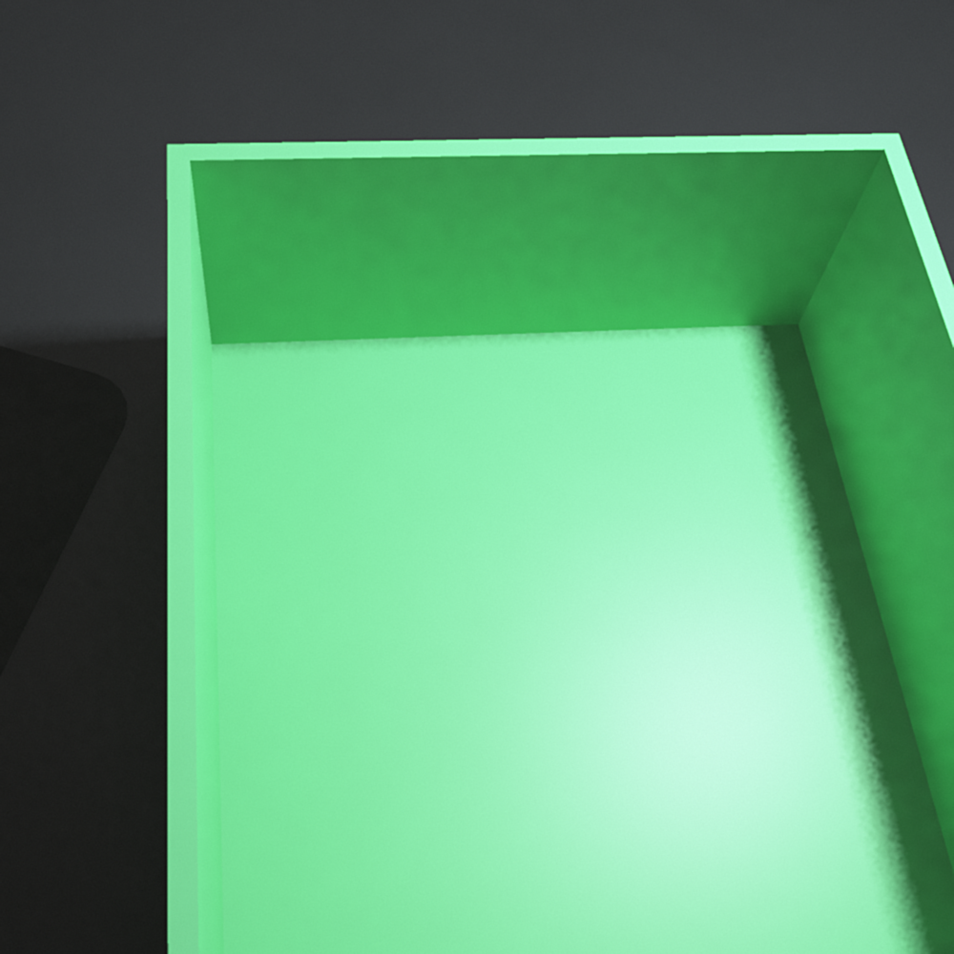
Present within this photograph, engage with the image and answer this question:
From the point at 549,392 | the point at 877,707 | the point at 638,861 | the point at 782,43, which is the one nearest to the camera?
the point at 638,861

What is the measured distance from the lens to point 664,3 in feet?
1.842

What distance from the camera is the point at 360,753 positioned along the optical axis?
386mm

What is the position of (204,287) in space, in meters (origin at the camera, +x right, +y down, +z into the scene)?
(-0.084, -0.058, 0.424)

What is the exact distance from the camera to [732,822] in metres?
0.386

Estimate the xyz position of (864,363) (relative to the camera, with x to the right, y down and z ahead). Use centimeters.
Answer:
(12.0, -3.5, 42.6)

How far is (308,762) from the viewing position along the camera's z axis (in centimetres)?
38.3

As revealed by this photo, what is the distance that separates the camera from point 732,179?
0.410 meters

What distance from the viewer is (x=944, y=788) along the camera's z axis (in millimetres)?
387

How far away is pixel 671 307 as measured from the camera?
462mm

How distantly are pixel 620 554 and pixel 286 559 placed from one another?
4.03 inches

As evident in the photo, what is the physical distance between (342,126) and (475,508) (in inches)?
6.64

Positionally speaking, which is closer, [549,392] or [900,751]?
[900,751]

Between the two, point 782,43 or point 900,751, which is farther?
point 782,43

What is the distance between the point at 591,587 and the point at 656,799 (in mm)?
67

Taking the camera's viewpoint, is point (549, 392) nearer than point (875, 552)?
No

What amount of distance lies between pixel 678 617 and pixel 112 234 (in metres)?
0.233

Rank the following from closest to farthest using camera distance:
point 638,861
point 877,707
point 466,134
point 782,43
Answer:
point 638,861 → point 877,707 → point 466,134 → point 782,43

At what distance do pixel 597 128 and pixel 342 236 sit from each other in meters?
0.152

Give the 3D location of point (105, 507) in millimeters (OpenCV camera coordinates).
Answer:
(-114, 9, 420)

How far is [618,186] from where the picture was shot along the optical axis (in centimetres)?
40.6

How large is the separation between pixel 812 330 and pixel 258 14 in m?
0.247

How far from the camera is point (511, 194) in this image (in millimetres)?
404
